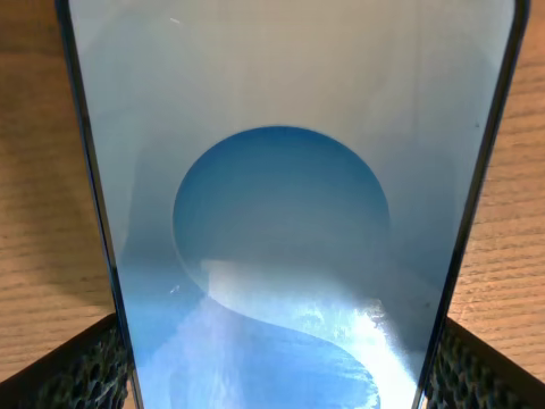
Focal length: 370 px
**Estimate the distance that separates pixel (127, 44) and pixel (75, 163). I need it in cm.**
The segment joining pixel (127, 44) and pixel (75, 163) has a length of 3.2 centimeters.

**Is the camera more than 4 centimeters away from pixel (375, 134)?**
Yes.

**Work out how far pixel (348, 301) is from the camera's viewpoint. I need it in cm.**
Along the camera's viewing axis, pixel (348, 301) is 8.0 centimeters out.

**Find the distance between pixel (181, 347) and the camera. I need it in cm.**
Judging by eye, pixel (181, 347) is 8.6 centimeters from the camera.

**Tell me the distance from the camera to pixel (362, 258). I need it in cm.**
Measured from the camera, pixel (362, 258) is 7.6 centimeters away.

